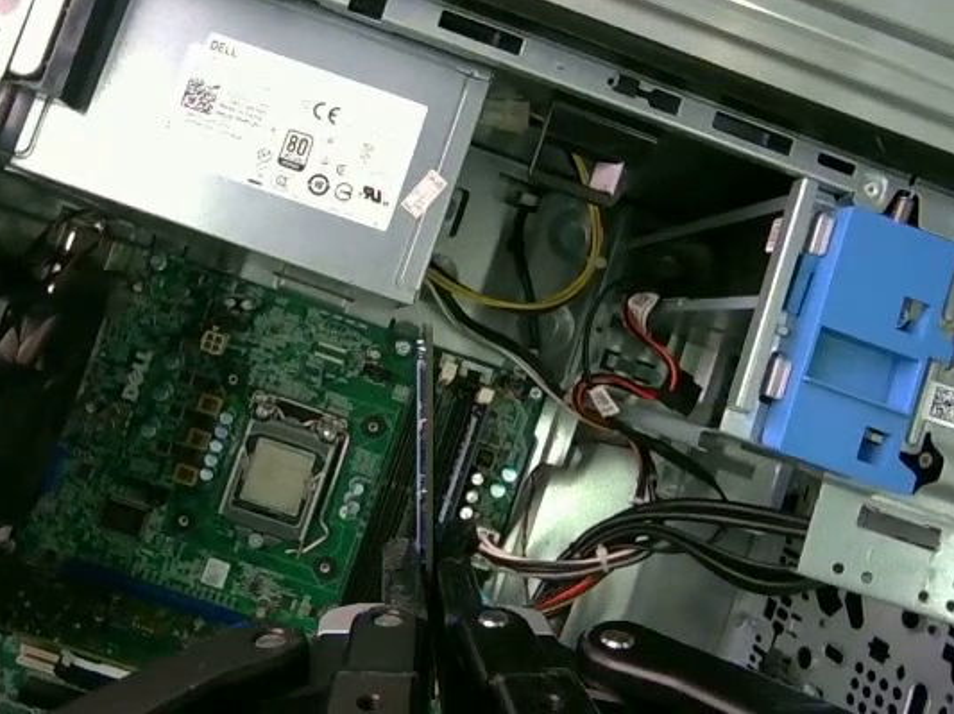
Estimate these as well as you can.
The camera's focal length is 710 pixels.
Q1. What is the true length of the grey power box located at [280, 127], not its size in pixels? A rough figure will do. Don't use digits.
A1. eleven centimetres

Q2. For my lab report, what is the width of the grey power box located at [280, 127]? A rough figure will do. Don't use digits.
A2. eight centimetres

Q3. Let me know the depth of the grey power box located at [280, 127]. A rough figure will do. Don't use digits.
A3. twenty-two centimetres

